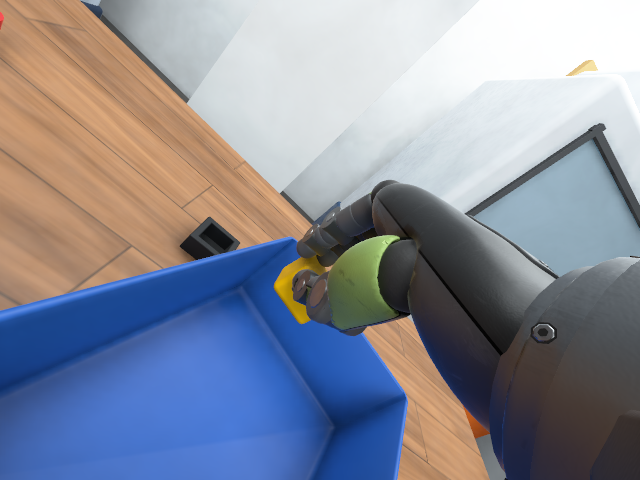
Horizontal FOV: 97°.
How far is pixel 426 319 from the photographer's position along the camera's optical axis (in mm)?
72

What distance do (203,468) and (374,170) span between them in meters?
2.854

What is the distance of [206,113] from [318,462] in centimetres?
123.2

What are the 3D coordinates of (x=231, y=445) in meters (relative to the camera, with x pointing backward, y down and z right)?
(-0.287, 0.209, -0.090)

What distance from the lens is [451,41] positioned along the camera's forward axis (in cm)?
232.1

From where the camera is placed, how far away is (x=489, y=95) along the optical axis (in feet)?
6.327

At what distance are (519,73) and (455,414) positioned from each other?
9.254ft

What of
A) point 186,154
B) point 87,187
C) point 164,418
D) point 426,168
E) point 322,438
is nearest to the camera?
point 164,418

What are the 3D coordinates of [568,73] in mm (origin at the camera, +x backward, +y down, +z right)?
(-2220, -1313, 1960)

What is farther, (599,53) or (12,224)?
(599,53)

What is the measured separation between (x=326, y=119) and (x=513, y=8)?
7.362 ft

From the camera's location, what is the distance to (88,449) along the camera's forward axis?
0.211m

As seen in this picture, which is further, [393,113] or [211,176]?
[393,113]

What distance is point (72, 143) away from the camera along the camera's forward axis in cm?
37.0

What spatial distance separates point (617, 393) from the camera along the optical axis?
37 millimetres

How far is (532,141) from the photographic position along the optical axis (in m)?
1.279

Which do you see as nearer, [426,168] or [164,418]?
[164,418]

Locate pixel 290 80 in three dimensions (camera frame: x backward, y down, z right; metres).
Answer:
(-1.081, -0.613, -0.113)

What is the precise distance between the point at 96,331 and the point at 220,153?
1.719 ft

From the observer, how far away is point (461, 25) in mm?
2266

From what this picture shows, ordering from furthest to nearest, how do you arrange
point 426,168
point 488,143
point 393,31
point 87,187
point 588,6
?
point 588,6, point 426,168, point 488,143, point 393,31, point 87,187

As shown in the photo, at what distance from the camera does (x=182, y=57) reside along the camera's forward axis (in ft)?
8.301

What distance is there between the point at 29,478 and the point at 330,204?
2.976 m
